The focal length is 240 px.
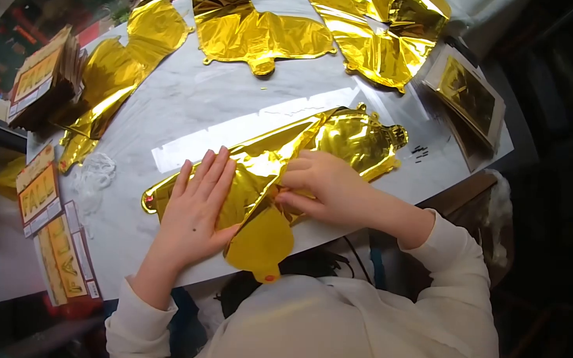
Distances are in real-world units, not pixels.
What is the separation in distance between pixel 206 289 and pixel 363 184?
1.431 ft

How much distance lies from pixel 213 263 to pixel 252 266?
58mm

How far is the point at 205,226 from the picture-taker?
31.7cm

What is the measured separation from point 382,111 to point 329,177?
0.673 ft

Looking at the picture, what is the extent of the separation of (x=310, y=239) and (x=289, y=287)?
12.9 cm

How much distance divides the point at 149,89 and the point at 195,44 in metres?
0.123

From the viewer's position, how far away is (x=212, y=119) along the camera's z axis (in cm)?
37.5

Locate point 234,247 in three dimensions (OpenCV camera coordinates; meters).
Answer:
(-0.074, 0.098, 0.328)

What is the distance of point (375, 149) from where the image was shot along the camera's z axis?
0.381m

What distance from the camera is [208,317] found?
1.584ft

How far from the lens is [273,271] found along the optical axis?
0.354 metres

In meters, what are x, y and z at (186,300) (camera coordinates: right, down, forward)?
(-0.348, 0.426, 0.717)

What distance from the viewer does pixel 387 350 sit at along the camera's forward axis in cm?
20.3

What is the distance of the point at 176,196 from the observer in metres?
0.330

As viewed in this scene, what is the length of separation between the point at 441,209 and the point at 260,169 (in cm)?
67.5

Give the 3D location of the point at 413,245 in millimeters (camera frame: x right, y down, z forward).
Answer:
(172, 88, 285)

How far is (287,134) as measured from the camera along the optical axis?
14.64 inches

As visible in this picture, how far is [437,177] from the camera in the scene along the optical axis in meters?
0.384
